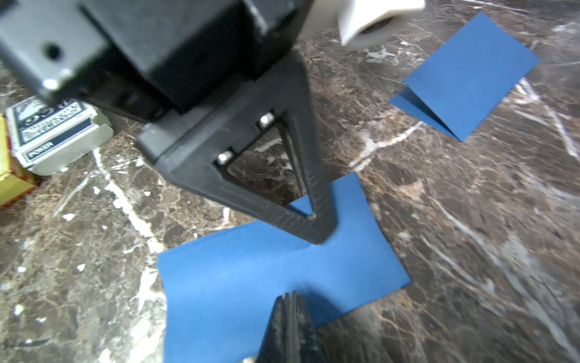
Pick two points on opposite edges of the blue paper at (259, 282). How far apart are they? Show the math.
Real span ~ 12.0 cm
Endpoints: (167, 321), (380, 231)
Span in pixels = sqrt((380 - 167)**2 + (321 - 231)**2) = 231 px
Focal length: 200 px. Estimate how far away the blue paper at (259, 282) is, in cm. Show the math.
Distance = focal length * real span / span in pixels = 200 * 12.0 / 231 = 10.4 cm
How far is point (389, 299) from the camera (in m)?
0.099
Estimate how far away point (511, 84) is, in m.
0.160
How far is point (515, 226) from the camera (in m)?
0.111
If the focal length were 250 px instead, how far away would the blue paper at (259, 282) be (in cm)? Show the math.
Distance = focal length * real span / span in pixels = 250 * 12.0 / 231 = 13.0 cm
